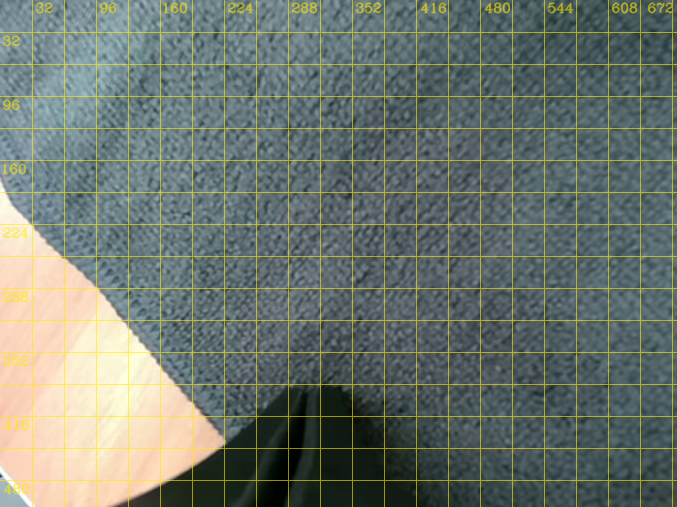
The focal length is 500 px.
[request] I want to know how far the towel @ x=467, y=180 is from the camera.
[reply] The towel @ x=467, y=180 sits about 9.9cm away.
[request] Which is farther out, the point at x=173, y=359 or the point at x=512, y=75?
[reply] the point at x=173, y=359
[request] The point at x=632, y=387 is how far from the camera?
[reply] Somewhere near 8.7cm.
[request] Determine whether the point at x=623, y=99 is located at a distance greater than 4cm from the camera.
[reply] Yes
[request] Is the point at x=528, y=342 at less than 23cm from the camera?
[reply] Yes
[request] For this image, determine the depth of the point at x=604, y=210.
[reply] It's 9.1cm away.
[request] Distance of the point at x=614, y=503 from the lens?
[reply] I'd estimate 8.6cm.
